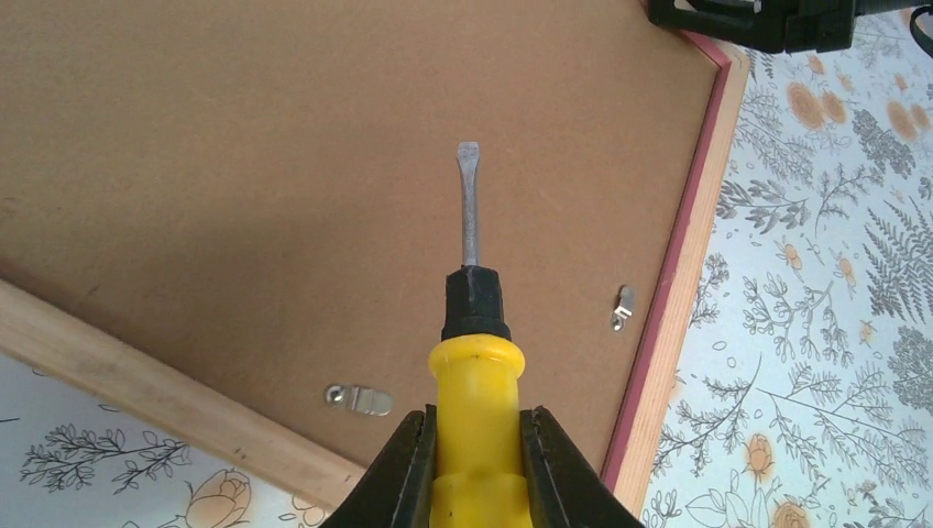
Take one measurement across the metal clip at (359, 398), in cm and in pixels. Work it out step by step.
Real size: about 2.5 cm
Opposite edges: (324, 391), (392, 406)
Size in pixels = sqrt((392 - 324)^2 + (406 - 391)^2) = 70 px
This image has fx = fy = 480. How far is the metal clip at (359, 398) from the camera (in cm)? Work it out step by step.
Depth = focal length * real size / size in pixels = 480 * 2.5 / 70 = 17.1 cm
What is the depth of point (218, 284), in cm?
16.1
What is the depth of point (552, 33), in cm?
25.8
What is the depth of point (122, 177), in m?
0.156
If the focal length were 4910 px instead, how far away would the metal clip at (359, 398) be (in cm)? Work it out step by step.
Depth = focal length * real size / size in pixels = 4910 * 2.5 / 70 = 175.4 cm
